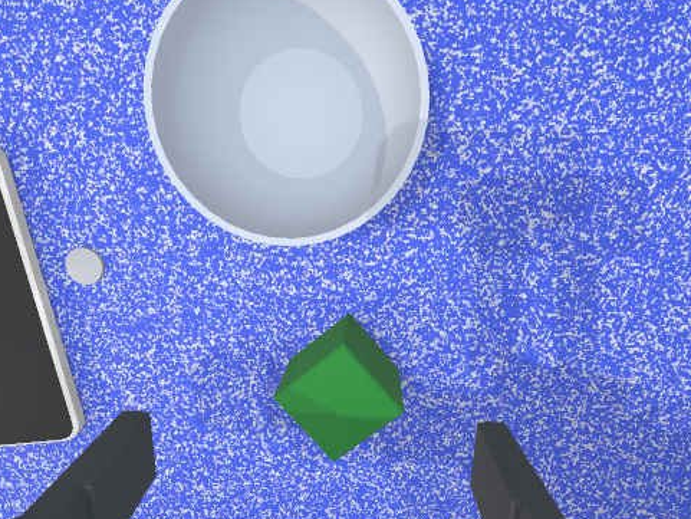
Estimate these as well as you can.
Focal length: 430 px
Out of the coin seen at (85, 265) and the block seen at (341, 388), which is closer in?
Answer:
block
Compare the depth of the point at (589, 76) and the point at (111, 256); which is closer to the camera?
Answer:
point at (589, 76)
Seen from the camera, which is farther off, the point at (497, 5) or the point at (569, 334)?
Answer:
point at (569, 334)
What's the range from the camera to the point at (638, 355), in centimeters? No need to be exact. Just the number.
Answer:
21
Camera distance of the bowl seen at (286, 105), in centimeters? No need to be exact. Just the number.
Answer:
19
depth of the point at (200, 128)
Use centimeters. No need to be exact. Just the number.
Answer:
18
